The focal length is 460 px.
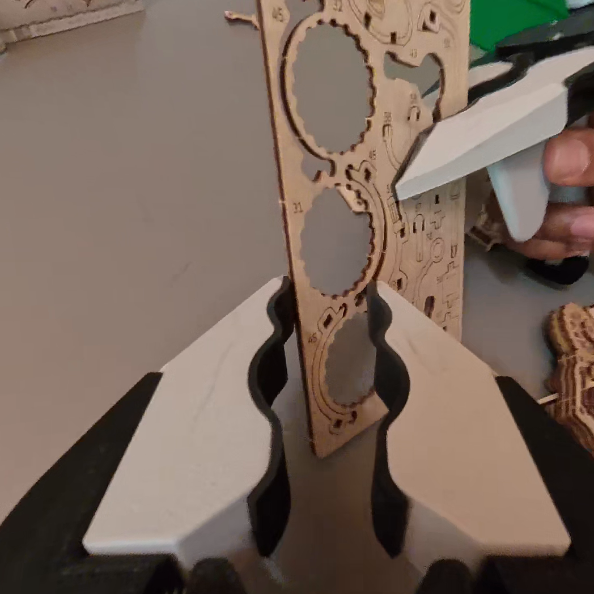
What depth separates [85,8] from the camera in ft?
0.885

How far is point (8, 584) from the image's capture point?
60 mm

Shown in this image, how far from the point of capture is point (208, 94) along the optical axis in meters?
0.270

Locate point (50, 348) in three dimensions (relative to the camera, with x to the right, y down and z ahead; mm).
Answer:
(-83, 19, 166)

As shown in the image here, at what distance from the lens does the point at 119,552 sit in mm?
63

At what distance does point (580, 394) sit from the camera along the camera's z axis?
0.184 meters

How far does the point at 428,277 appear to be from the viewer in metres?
0.171

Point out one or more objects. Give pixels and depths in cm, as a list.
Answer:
- partly built wooden model (589, 379): 18.9 cm
- thin wooden parts sheet (427, 250): 16.7 cm

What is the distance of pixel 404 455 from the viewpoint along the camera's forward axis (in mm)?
73

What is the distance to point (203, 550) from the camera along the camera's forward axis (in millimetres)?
63
